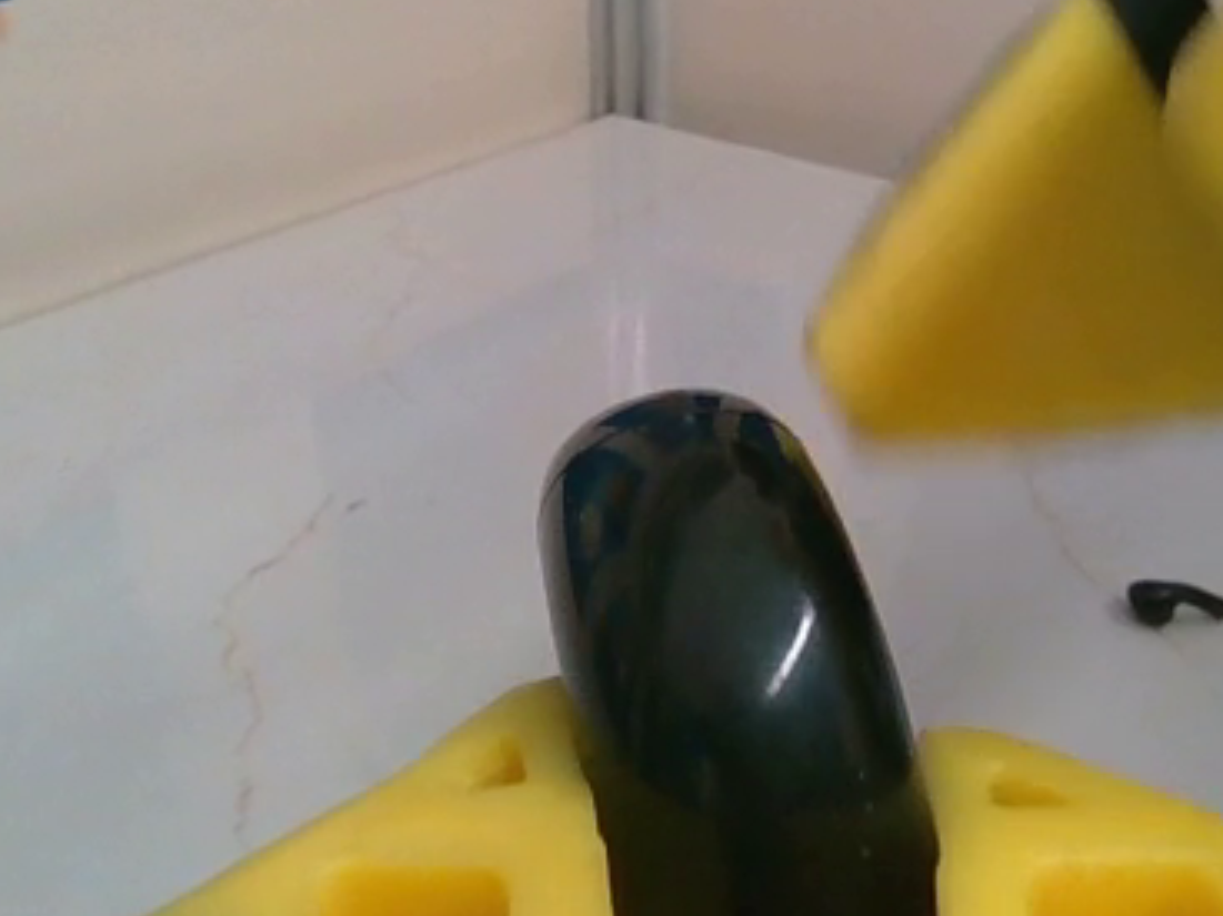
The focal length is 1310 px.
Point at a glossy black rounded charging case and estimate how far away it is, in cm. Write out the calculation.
Pixel: (748, 741)
Opposite edges: (591, 781), (904, 716)
Apparent size = sqrt((904 - 591)^2 + (781 - 716)^2) = 320 px
True size ≈ 1.9 cm
Depth = focal length * true size / apparent size = 1310 * 1.9 / 320 = 7.8 cm
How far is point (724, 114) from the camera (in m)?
0.882
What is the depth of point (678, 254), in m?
0.653
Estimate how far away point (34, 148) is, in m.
0.584
